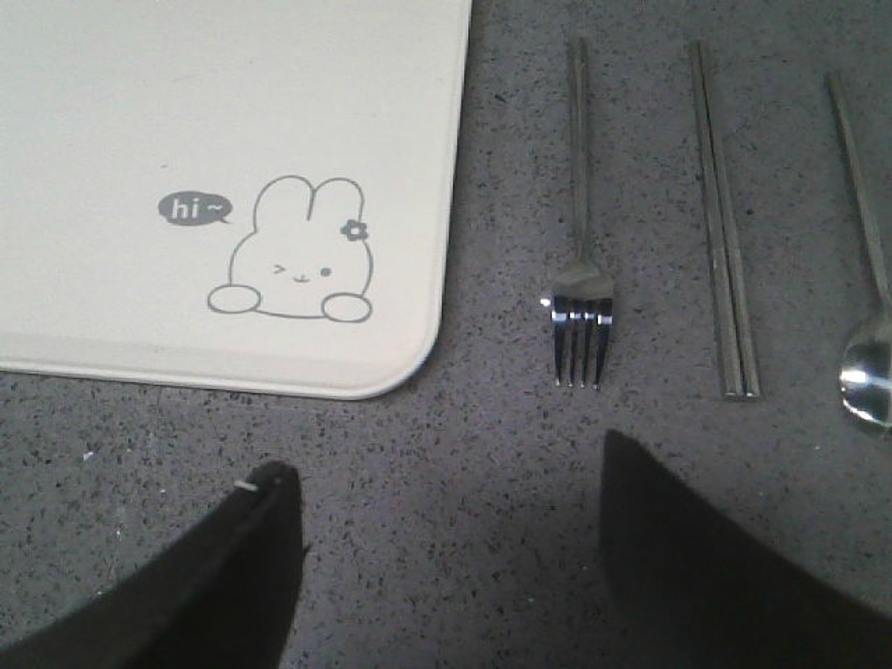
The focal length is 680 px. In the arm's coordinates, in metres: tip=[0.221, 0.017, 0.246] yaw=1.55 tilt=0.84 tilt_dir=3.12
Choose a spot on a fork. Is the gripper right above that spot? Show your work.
Fork: pixel (583, 286)
Where the gripper would land: (459, 595)
Offset right in the image: about 0.055 m
Offset up in the image: about 0.117 m
Image right, in the arm's axes = (cos(yaw), sin(yaw)) = (cos(1.55), sin(1.55)) = (0.021, 1.000)
Image up, in the arm's axes = (-sin(yaw), cos(yaw)) = (-1.000, 0.021)
Move = offset right * image right + offset up * image up = 0.055 * (0.021, 1.000) + 0.117 * (-1.000, 0.021) = (-0.116, 0.057) m
Goal = tip + move = (0.221, 0.017) + (-0.116, 0.057) = (0.105, 0.074) m
Length of the move = sqrt((-0.116)^2 + 0.057^2) = 0.129 m
Lined up (within 0.02 m)? 0.129 >= 0.02, so no
